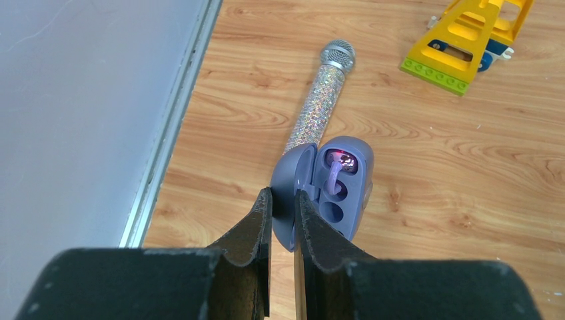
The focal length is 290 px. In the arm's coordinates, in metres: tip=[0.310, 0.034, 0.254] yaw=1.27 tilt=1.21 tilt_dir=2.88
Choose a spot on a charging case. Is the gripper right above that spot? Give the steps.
Charging case: pixel (352, 190)
Going straight down, the gripper lands at: (304, 233)
Error right in the image: about 0.035 m
Error up in the image: about 0.001 m
Image right, in the arm's axes = (cos(yaw), sin(yaw)) = (cos(1.27), sin(1.27)) = (0.296, 0.955)
Image up, in the arm's axes = (-sin(yaw), cos(yaw)) = (-0.955, 0.296)
Move = error right * image right + error up * image up = 0.035 * (0.296, 0.955) + 0.001 * (-0.955, 0.296) = (0.009, 0.034) m
Goal = tip + move = (0.310, 0.034) + (0.009, 0.034) = (0.319, 0.068) m
Distance to move = sqrt(0.009^2 + 0.034^2) = 0.035 m
Lined up (within 0.02 m)? 0.035 >= 0.02, so no
